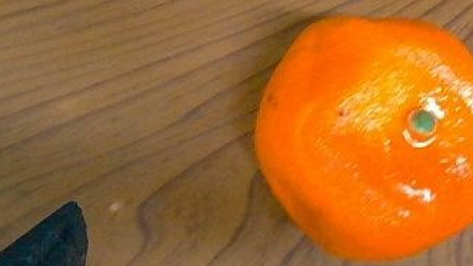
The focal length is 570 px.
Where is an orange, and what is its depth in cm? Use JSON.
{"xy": [379, 127], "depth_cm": 14.7}
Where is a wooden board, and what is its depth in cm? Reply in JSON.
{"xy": [25, 50], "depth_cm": 18.2}
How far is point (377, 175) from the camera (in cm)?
14.8
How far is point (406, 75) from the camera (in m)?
0.15
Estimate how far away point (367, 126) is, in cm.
14.7
